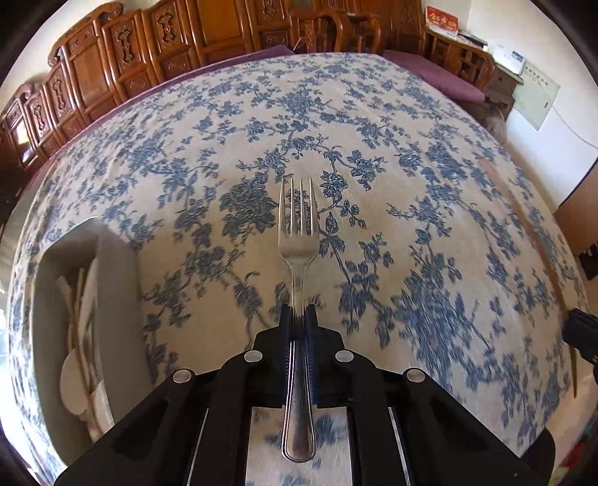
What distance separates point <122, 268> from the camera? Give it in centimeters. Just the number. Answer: 14.3
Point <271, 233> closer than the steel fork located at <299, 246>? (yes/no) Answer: no
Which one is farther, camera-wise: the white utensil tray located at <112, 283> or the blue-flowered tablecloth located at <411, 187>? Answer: blue-flowered tablecloth
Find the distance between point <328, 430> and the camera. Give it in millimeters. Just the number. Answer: 114
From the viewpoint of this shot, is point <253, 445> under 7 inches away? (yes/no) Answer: yes
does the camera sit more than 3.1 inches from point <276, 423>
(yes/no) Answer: yes
